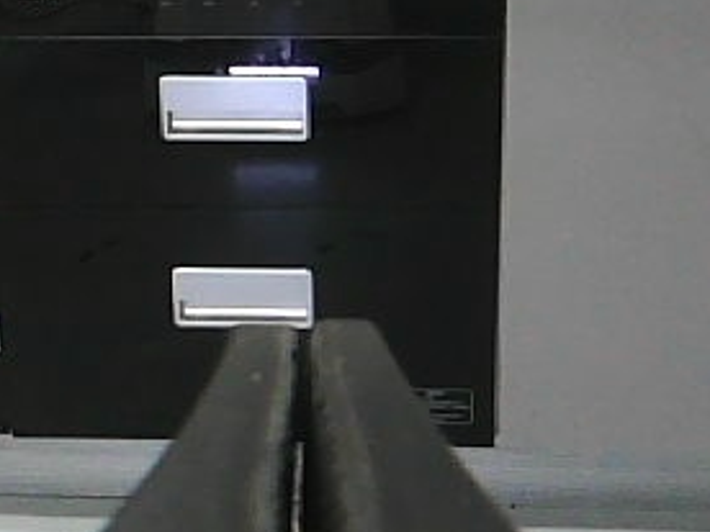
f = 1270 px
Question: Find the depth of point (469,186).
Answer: 141.4 cm.

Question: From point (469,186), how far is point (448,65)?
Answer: 14.3 cm.

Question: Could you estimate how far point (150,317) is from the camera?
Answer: 151.2 cm.

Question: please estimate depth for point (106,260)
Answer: 147.9 cm.

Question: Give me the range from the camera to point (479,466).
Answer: 159.3 cm.

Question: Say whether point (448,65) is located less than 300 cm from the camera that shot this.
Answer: Yes.

